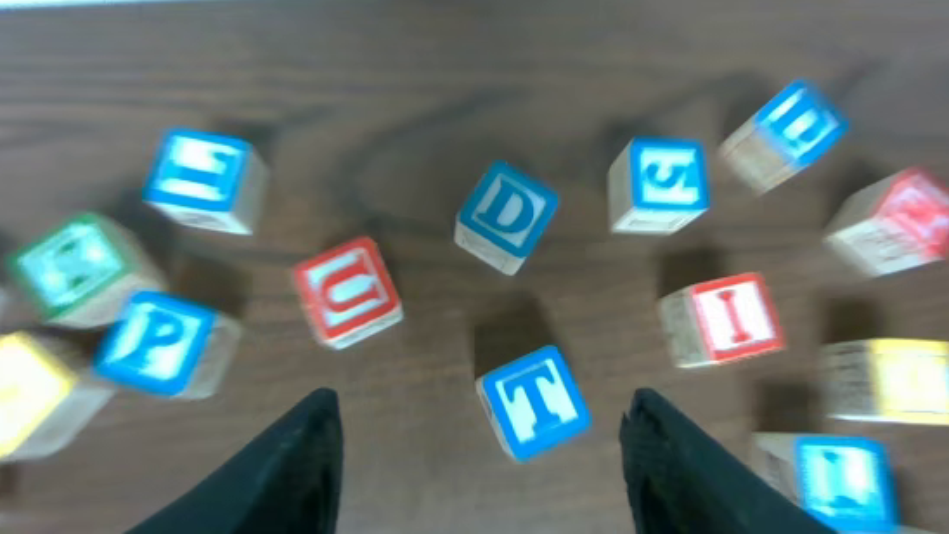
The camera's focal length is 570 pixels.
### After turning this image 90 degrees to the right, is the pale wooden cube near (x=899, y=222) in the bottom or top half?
bottom

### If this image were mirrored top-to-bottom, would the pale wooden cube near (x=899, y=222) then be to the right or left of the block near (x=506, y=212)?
right

